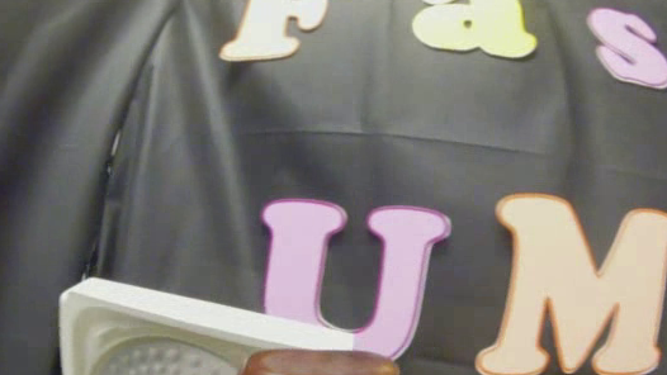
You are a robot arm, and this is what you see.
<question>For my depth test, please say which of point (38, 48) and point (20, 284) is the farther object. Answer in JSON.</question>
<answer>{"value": "point (38, 48)"}</answer>
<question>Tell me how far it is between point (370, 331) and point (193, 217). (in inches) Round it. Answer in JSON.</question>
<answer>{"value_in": 15}</answer>
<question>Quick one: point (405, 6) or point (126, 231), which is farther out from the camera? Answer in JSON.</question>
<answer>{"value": "point (405, 6)"}</answer>
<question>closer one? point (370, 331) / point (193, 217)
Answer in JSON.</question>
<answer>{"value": "point (370, 331)"}</answer>
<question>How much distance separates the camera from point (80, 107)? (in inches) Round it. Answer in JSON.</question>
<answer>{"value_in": 24}</answer>
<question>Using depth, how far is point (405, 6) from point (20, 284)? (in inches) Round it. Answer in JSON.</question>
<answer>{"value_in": 36}</answer>
